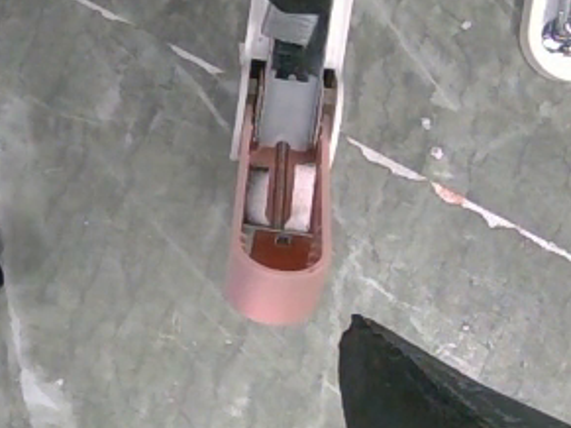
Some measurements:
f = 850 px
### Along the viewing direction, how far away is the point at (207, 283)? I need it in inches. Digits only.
10.0

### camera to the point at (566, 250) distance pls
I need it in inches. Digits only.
10.2

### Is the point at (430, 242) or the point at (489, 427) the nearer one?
point at (489, 427)

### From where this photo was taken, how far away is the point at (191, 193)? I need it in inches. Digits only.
9.8

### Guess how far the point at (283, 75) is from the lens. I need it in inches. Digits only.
9.0

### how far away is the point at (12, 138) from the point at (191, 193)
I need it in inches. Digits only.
2.2

